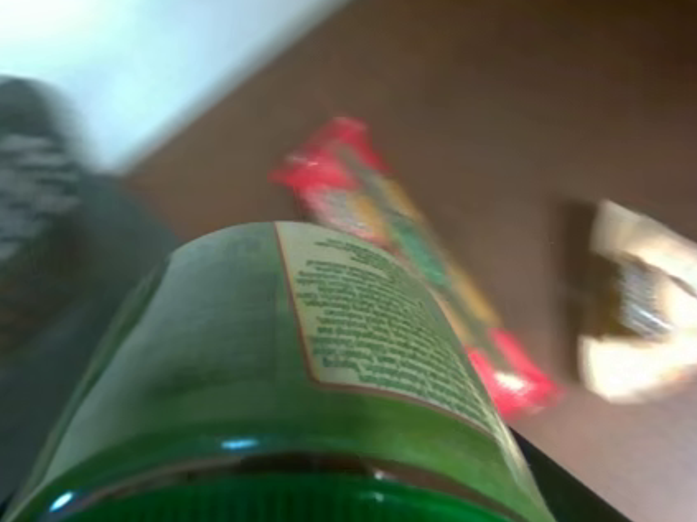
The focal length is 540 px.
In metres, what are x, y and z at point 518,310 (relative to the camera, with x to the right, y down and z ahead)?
(0.149, 0.044, 0.495)

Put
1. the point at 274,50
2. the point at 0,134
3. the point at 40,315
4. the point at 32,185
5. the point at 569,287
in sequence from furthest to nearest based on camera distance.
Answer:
the point at 274,50 > the point at 40,315 > the point at 569,287 > the point at 32,185 > the point at 0,134

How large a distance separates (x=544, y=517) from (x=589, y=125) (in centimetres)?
51.8

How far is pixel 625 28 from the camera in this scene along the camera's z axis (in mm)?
533

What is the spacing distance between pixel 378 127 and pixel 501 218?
0.157 m

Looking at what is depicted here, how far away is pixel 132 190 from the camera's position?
616 millimetres

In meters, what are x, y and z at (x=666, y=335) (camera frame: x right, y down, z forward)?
(0.236, 0.055, 0.427)

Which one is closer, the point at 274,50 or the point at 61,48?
the point at 61,48

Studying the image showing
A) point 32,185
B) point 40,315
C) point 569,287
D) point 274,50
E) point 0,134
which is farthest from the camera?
point 274,50

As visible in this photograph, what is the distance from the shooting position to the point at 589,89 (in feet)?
1.727

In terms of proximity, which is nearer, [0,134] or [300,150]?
[0,134]

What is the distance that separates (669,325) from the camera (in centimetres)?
42.6

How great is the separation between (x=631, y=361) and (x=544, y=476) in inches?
16.44

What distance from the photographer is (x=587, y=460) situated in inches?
18.05

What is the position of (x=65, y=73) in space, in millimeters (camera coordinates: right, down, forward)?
(-273, -182, 484)

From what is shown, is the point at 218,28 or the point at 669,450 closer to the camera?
the point at 669,450

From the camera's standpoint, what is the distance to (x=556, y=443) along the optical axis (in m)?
0.466

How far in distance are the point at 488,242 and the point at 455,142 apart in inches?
4.23

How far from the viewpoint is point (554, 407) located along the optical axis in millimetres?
472

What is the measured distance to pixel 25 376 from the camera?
553mm

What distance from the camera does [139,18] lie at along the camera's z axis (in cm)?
48.7

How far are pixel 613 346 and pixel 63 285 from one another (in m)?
0.520

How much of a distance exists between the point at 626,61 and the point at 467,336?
0.989 feet
